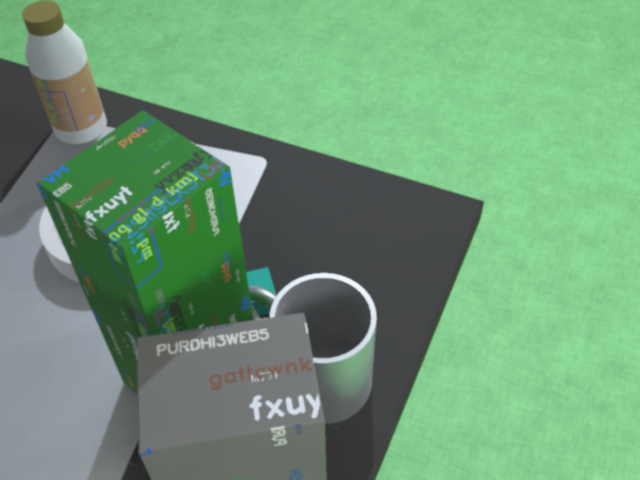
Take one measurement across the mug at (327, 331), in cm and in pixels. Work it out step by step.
True size ≈ 9.4 cm
Edges: (293, 281), (369, 392)
Apparent size = √((369 - 293)² + (392 - 281)²) = 135 px
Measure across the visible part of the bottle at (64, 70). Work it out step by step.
True size ≈ 4.7 cm
Edges: (34, 81), (88, 63)
Apparent size = √((88 - 34)² + (81 - 63)²) = 57 px
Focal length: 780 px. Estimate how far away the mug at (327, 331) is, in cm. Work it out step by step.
Depth = focal length · true size / apparent size = 780 · 9.4 / 135 = 54.3 cm
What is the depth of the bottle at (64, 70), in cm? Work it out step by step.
Depth = focal length · true size / apparent size = 780 · 4.7 / 57 = 64.3 cm
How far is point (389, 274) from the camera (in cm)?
61.1
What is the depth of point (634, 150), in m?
1.616
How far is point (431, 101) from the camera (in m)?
1.722
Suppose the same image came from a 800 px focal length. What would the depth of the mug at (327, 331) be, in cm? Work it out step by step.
Depth = focal length · true size / apparent size = 800 · 9.4 / 135 = 55.7 cm
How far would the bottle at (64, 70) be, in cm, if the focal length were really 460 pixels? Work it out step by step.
Depth = focal length · true size / apparent size = 460 · 4.7 / 57 = 37.9 cm
